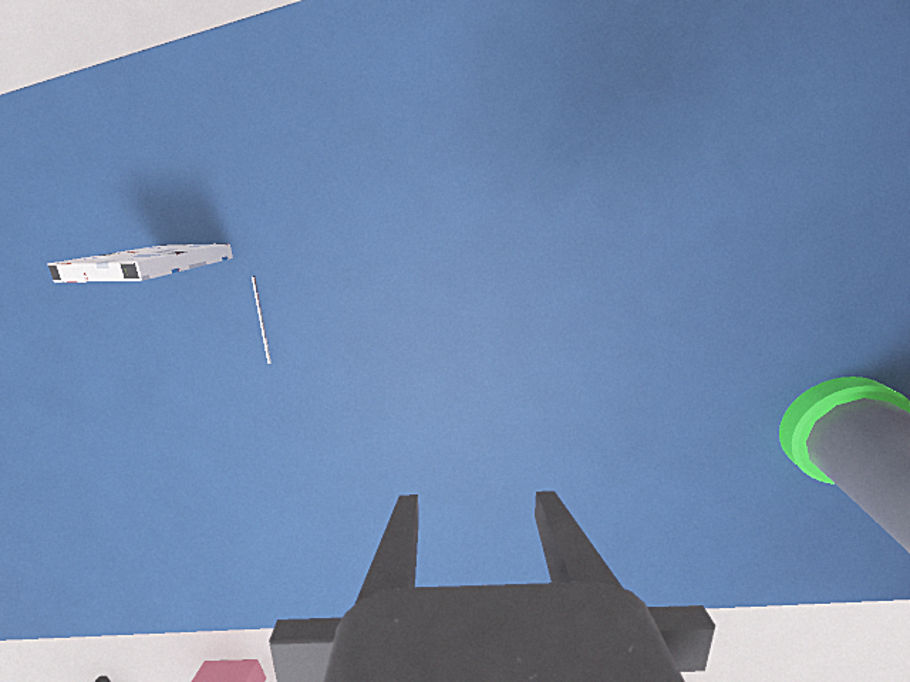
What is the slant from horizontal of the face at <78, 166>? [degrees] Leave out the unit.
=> 0
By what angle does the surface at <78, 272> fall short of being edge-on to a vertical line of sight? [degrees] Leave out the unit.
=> 89
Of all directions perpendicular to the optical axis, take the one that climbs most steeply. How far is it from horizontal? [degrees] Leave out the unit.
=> 20
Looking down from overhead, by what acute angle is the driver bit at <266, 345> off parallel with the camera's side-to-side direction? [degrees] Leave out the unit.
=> 88
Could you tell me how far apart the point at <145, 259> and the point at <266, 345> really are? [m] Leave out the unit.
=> 0.127
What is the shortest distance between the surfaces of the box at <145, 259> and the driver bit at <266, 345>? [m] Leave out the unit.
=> 0.021
